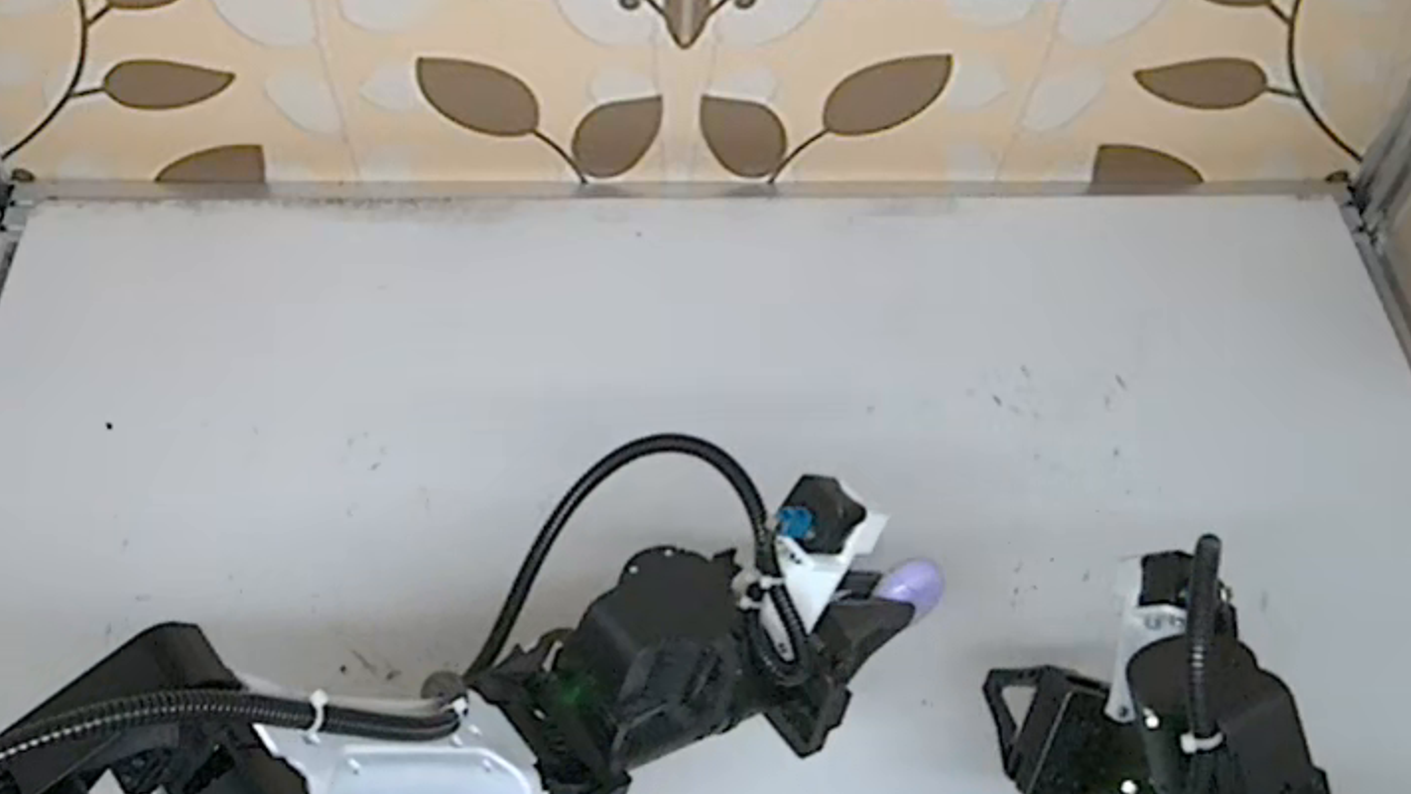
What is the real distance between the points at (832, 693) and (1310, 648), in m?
0.42
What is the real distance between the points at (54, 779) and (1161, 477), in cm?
81.3
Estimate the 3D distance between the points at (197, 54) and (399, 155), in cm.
18.5
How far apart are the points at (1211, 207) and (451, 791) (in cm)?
91.0
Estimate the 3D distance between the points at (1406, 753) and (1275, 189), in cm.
51.1
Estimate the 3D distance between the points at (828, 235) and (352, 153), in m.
0.41
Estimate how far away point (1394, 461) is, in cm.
105.2
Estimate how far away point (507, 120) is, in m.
1.21
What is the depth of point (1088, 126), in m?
1.20
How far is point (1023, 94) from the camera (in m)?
1.19
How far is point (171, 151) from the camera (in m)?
1.25
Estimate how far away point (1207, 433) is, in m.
1.07
